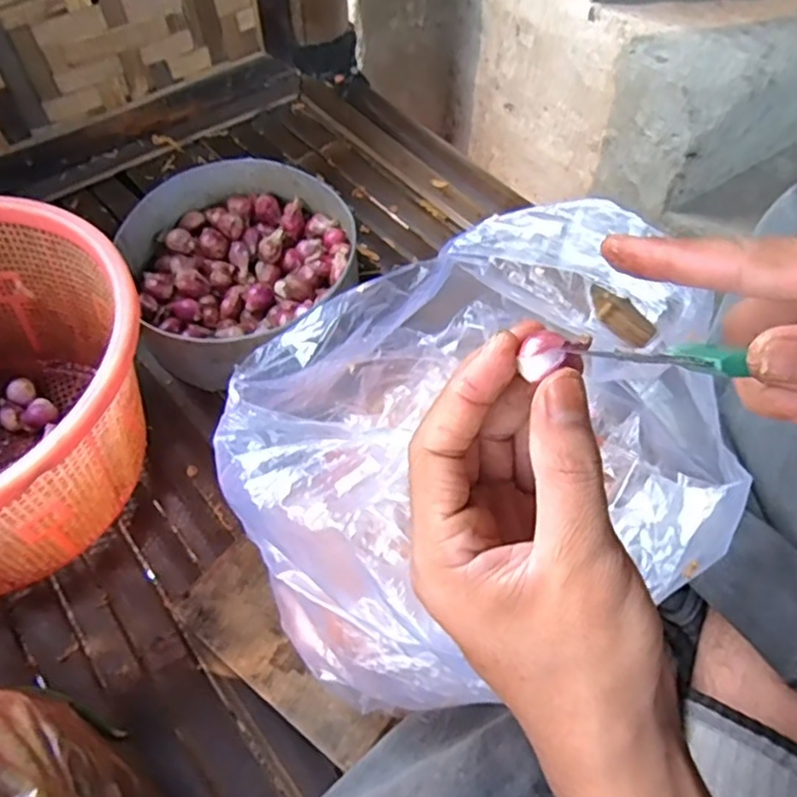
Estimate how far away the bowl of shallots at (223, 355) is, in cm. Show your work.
Edges: (142, 341), (333, 190)
True size ~ 20.8 cm
Size in pixels = sqrt((333 - 142)**2 + (341 - 190)**2) = 243 px
Focal length ~ 680 px
Distance from the camera = focal length * true size / size in pixels = 680 * 20.8 / 243 = 58.2 cm
